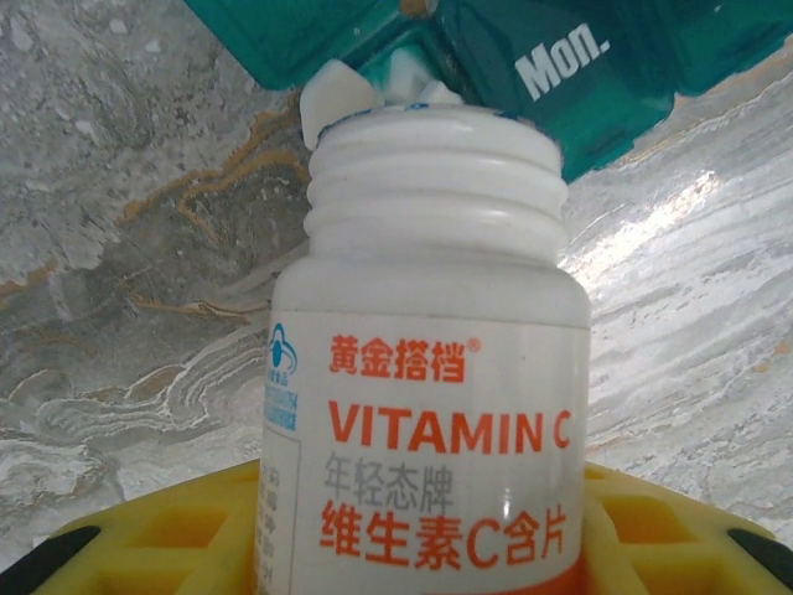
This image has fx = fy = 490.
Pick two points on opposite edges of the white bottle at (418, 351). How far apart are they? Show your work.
Actual span ≈ 3.9 cm
Endpoints: (269, 346), (587, 358)
Span in the image = sqrt((587 - 269)^2 + (358 - 346)^2) = 318 px
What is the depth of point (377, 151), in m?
0.056
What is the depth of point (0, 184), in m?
0.102
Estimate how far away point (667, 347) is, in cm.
13.0
